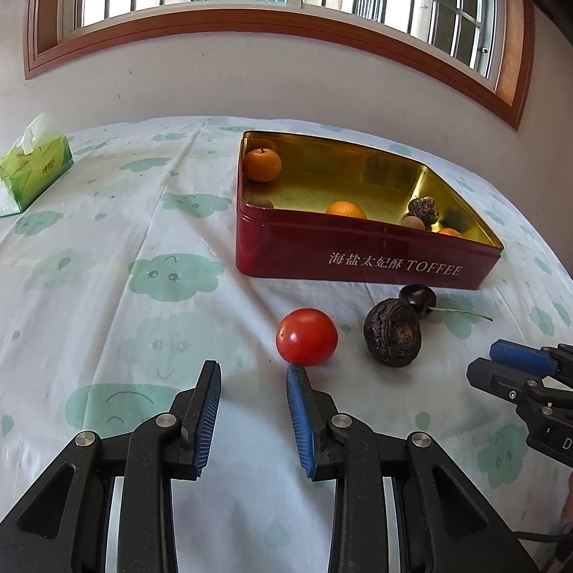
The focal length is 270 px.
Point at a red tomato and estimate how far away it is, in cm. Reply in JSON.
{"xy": [307, 337], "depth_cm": 12.0}
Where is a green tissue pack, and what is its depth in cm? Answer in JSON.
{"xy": [41, 156], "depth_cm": 23.7}
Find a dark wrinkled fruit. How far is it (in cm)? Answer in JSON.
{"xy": [391, 327], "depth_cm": 13.0}
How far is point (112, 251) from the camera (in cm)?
18.7
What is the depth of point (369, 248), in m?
0.160
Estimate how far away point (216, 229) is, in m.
0.210
